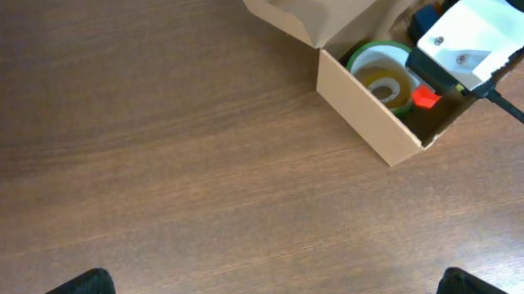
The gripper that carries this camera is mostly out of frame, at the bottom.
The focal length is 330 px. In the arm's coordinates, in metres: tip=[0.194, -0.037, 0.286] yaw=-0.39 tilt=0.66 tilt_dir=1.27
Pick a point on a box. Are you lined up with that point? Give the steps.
Box: pixel (338, 14)
Going straight down, the gripper lands at: (295, 246)
Offset right in the image ≈ 0.046 m
Offset up in the image ≈ 0.228 m
Image right, in the arm's axes = (cos(yaw), sin(yaw)) = (cos(-0.39), sin(-0.39)) = (0.925, -0.380)
Image up, in the arm's axes = (-sin(yaw), cos(yaw)) = (0.380, 0.925)
Move = offset right · image right + offset up · image up = 0.046 · (0.925, -0.380) + 0.228 · (0.380, 0.925) = (0.129, 0.193) m
Goal = tip + move = (0.194, -0.037) + (0.129, 0.193) = (0.323, 0.156) m
Distance to move = √(0.129² + 0.193²) = 0.232 m
Lined up (within 0.02 m)? 0.232 ≥ 0.02, so no
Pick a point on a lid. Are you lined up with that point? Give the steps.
Lid: pixel (309, 8)
Going straight down, the gripper lands at: (295, 246)
Offset right in the image ≈ 0.017 m
Offset up in the image ≈ 0.240 m
Image right, in the arm's axes = (cos(yaw), sin(yaw)) = (cos(-0.39), sin(-0.39)) = (0.925, -0.380)
Image up, in the arm's axes = (-sin(yaw), cos(yaw)) = (0.380, 0.925)
Move = offset right · image right + offset up · image up = 0.017 · (0.925, -0.380) + 0.240 · (0.380, 0.925) = (0.107, 0.216) m
Goal = tip + move = (0.194, -0.037) + (0.107, 0.216) = (0.301, 0.179) m
Distance to move = √(0.107² + 0.216²) = 0.241 m
Lined up (within 0.02 m)? 0.241 ≥ 0.02, so no
